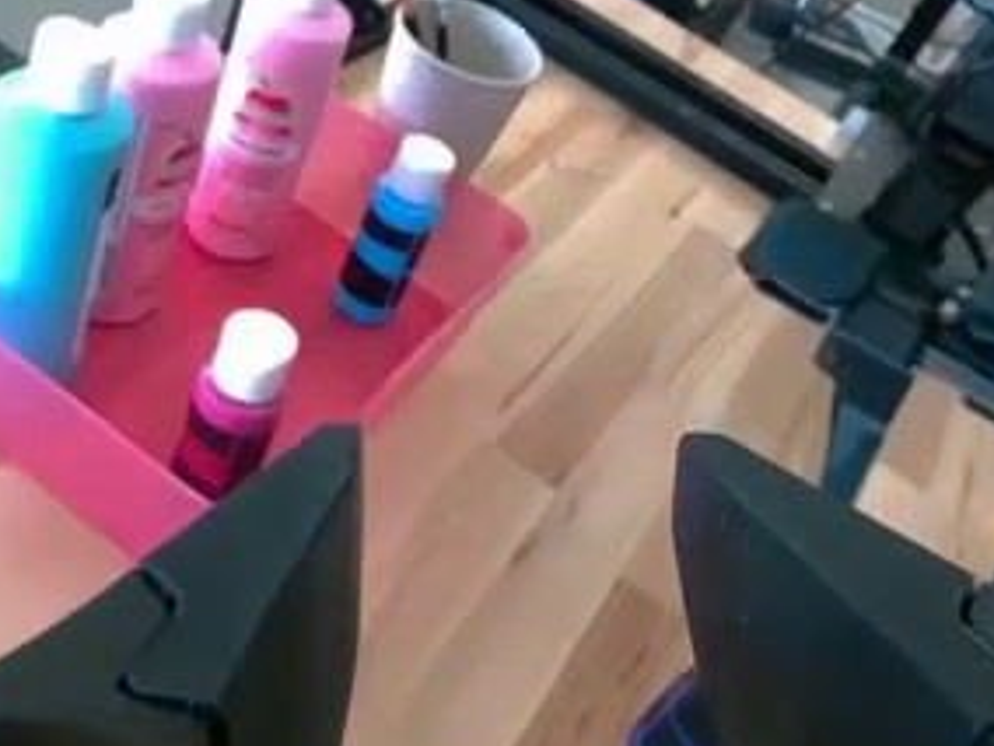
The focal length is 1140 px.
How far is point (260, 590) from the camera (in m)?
0.072
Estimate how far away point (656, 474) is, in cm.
56.9
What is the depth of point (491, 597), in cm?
48.0
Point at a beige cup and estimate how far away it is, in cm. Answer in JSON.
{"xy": [449, 96], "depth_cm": 58.3}
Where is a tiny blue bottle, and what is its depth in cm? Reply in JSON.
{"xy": [407, 190], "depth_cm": 52.3}
